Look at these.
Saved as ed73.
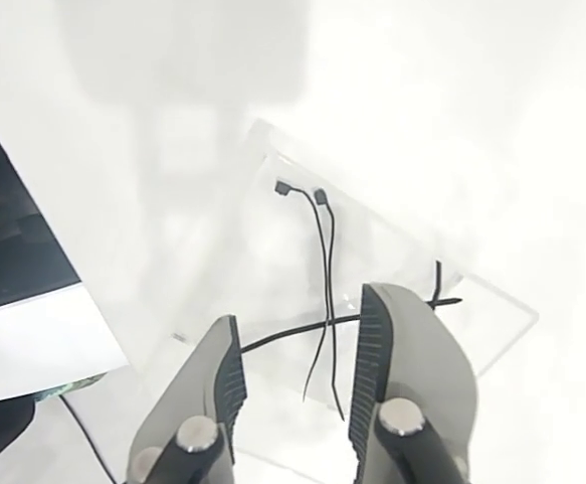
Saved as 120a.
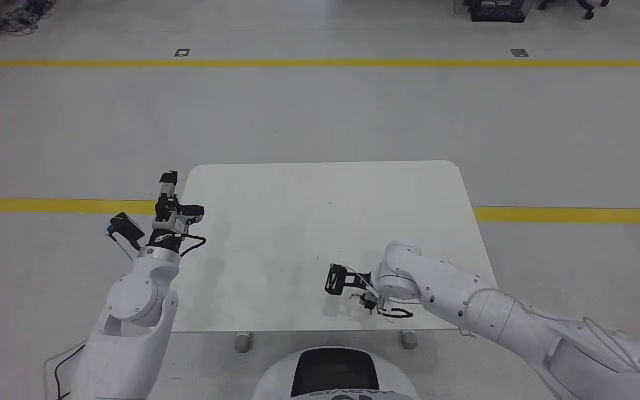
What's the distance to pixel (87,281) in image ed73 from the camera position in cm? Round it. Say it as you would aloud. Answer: seventeen centimetres
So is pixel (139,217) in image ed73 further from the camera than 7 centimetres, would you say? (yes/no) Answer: yes
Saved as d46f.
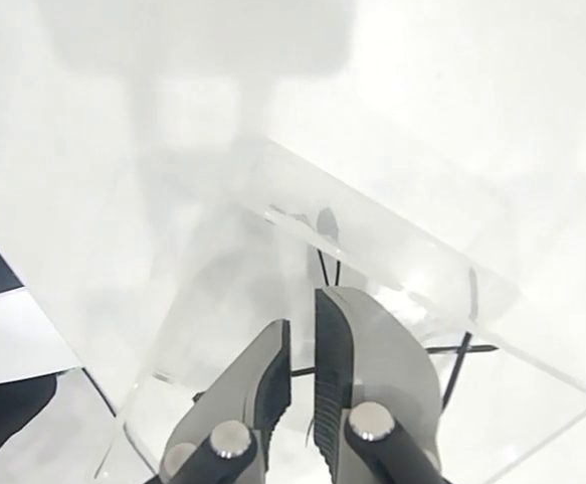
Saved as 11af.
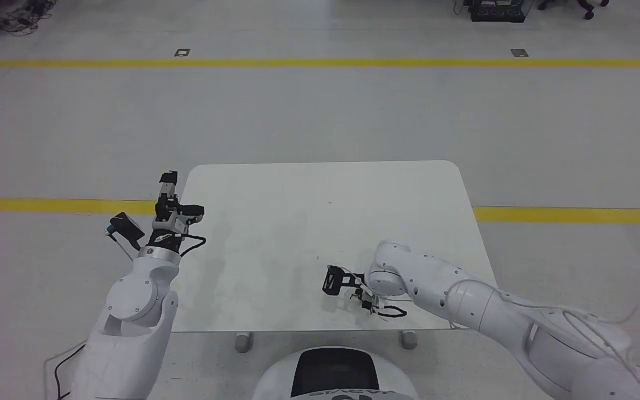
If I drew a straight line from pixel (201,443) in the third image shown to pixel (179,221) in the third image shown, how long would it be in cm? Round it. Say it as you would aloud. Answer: six centimetres
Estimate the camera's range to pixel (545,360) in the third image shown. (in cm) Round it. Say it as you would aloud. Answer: fourteen centimetres
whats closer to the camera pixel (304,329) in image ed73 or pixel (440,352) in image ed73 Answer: pixel (440,352) in image ed73
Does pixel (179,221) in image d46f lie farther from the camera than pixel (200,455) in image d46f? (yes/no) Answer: yes
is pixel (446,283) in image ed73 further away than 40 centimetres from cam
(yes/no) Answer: no
